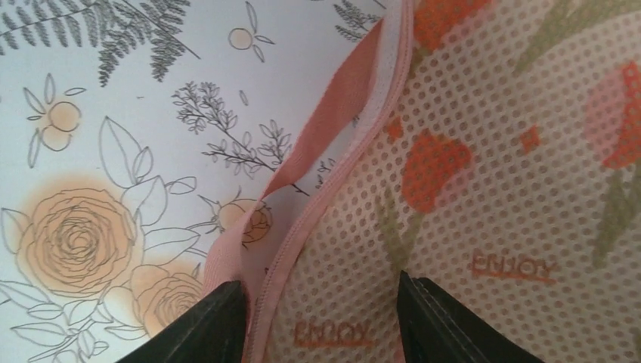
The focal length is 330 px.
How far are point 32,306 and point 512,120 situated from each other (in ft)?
0.550

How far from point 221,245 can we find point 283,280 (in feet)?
0.114

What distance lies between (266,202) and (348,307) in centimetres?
4.7

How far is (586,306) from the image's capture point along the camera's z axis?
96 mm

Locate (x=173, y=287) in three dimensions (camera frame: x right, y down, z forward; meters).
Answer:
(-0.052, 0.036, 0.114)

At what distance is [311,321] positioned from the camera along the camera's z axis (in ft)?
0.299

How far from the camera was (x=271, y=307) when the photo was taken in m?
0.090

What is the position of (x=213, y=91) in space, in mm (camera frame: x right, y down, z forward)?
(-39, -33, 116)

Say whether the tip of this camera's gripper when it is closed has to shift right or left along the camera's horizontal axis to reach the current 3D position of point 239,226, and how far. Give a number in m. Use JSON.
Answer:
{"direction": "left", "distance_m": 0.031}

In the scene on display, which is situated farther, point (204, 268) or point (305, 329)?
point (204, 268)

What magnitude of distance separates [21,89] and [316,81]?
10.2 centimetres

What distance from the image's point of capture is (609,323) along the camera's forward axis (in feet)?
0.321

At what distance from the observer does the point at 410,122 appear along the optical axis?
9.3 centimetres

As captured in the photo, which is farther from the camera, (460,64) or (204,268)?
(204,268)

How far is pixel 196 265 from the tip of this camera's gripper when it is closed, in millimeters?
50

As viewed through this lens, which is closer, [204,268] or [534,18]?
[534,18]

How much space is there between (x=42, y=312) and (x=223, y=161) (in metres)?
0.080

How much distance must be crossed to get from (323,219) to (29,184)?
103 mm

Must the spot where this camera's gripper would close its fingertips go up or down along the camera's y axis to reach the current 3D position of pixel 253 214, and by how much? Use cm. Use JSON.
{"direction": "up", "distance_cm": 2.3}

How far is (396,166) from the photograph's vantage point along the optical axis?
93 millimetres

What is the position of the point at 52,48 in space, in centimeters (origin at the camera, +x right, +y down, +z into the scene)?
(-9.4, -4.7, 11.2)

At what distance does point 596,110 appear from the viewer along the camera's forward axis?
0.096 meters

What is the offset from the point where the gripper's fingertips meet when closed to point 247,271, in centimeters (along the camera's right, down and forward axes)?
(-2.8, -0.4, 1.6)

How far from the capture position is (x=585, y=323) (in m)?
0.096

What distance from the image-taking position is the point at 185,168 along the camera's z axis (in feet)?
0.377
